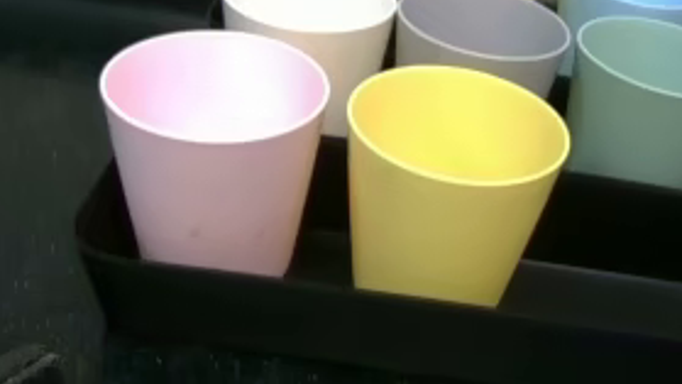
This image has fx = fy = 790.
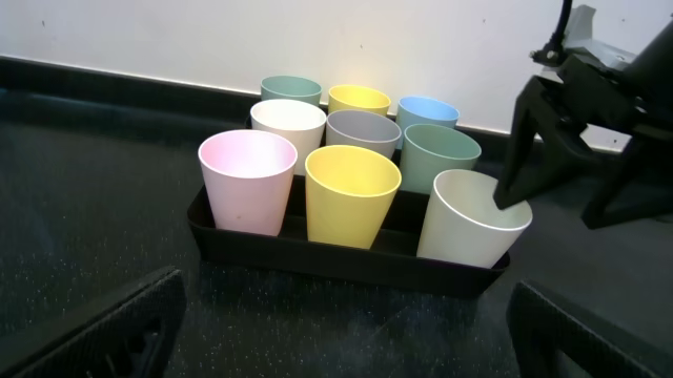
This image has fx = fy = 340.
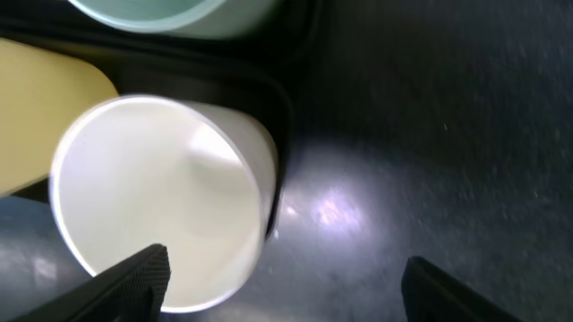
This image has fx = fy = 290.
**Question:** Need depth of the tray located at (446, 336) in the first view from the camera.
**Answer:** Roughly 0.270 m.

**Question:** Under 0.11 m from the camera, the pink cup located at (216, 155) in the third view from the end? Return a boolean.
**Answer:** False

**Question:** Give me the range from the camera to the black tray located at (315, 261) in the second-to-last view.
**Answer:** I'd estimate 0.273 m.

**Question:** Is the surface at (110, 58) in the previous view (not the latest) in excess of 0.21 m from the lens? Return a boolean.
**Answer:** True

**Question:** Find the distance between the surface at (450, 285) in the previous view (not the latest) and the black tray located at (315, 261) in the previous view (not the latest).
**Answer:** Around 0.112 m.

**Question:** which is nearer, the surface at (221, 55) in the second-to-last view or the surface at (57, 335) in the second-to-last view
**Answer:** The surface at (57, 335) in the second-to-last view, I think.

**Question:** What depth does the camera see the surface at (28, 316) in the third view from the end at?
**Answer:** Approximately 0.299 m.

